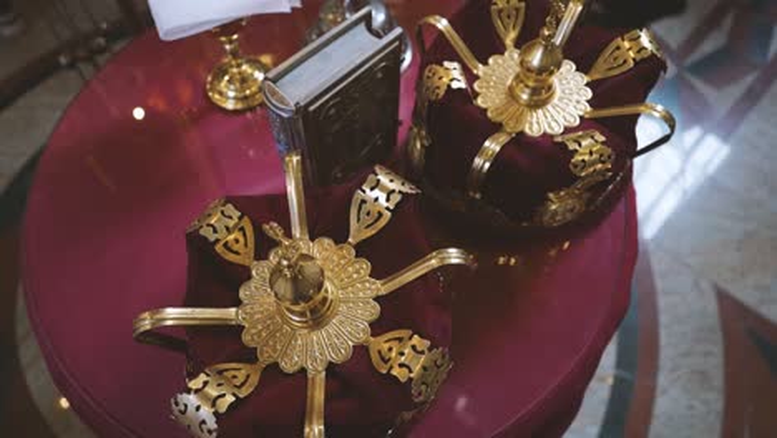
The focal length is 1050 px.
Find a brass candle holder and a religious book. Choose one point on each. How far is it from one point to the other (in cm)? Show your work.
Brass candle holder: at (236, 73), depth ≈ 110.4 cm
Religious book: at (337, 100), depth ≈ 92.8 cm
Gap across the image ≈ 12.4 cm
Depth gap = 110.4 - 92.8 = 17.6 cm
Straight-line distance = sqrt(gap across the image^2 + depth gap^2) = sqrt(12.4^2 + 17.6^2) = 21.5 cm
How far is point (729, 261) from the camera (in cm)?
135.9
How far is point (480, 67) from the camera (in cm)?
97.2
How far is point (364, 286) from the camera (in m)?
0.860
